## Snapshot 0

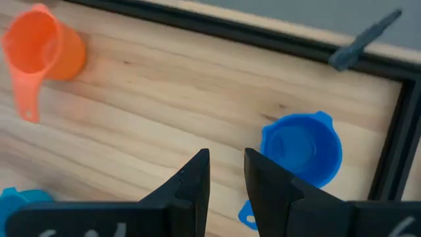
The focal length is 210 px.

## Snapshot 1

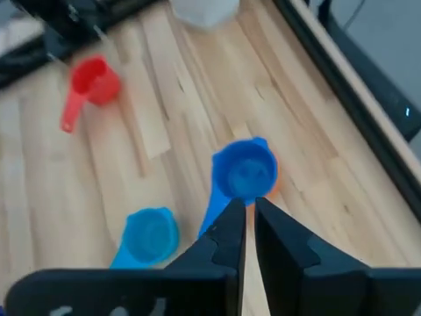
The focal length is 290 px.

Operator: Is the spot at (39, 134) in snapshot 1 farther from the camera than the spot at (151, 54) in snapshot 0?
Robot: yes
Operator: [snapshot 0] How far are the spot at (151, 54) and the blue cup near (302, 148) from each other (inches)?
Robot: around 9.6 inches
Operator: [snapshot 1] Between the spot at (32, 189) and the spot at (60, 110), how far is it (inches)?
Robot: around 6.1 inches
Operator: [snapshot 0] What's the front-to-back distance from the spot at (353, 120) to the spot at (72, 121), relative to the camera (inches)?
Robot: around 2.1 inches
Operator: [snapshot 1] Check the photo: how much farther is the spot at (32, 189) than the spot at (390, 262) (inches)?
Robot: around 7.5 inches
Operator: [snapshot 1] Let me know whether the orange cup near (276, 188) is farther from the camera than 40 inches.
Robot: no
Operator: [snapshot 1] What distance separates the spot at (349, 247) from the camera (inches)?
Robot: around 13.1 inches
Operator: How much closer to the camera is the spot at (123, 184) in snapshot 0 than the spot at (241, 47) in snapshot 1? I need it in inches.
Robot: 6.8 inches
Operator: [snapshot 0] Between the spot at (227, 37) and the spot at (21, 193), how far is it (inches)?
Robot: around 13.8 inches
